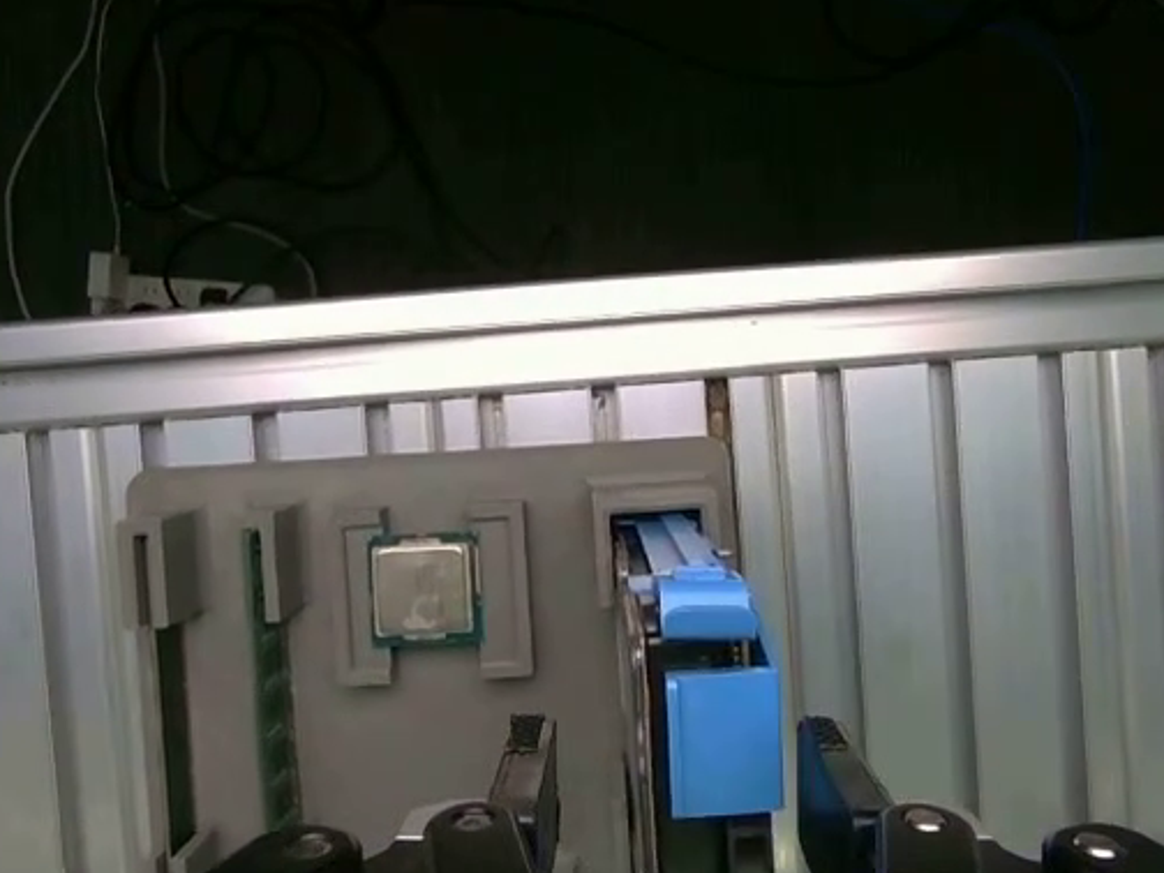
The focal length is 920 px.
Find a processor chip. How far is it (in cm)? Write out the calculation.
Location: (423, 578)
Edges: (372, 590), (476, 590)
Size in pixels = 476 - 372 = 104 px
True size ~ 3.4 cm
Depth = focal length * true size / size in pixels = 920 * 3.4 / 104 = 30.1 cm
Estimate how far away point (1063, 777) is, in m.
0.327
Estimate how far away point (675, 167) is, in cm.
114.7
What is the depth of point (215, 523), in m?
0.310
